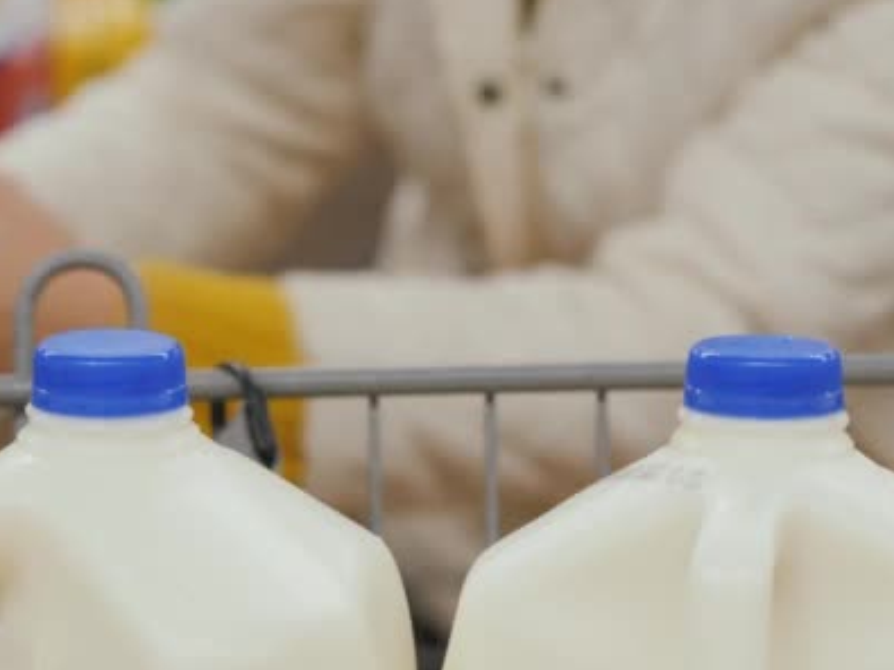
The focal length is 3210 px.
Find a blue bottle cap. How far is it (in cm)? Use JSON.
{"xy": [763, 376], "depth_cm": 79.9}
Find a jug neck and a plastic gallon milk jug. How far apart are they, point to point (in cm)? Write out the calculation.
Jug neck: at (107, 431), depth ~ 80.2 cm
Plastic gallon milk jug: at (754, 569), depth ~ 76.2 cm
Difference across the image ~ 16.2 cm
Depth difference = 80.2 - 76.2 = 4.0 cm
Distance = sqrt(difference across the image**2 + depth difference**2) = sqrt(16.2**2 + 4.0**2) = 16.7 cm
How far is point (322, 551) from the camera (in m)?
0.811
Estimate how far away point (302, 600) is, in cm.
78.6
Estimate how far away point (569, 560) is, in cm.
79.4
